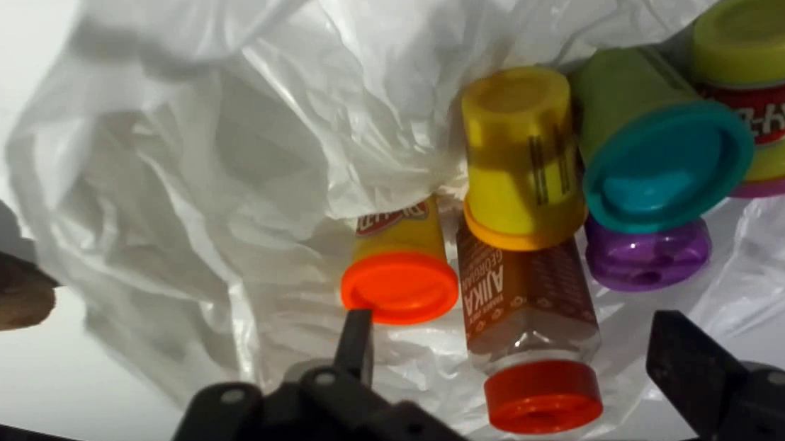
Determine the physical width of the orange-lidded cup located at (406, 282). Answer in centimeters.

~4.5 cm

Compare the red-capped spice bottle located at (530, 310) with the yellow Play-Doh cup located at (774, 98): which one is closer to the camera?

The yellow Play-Doh cup

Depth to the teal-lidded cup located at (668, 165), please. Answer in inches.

~6.4 in

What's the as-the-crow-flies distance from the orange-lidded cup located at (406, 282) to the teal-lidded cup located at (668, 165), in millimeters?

~106 mm

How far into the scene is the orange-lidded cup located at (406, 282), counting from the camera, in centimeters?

~21.5 cm

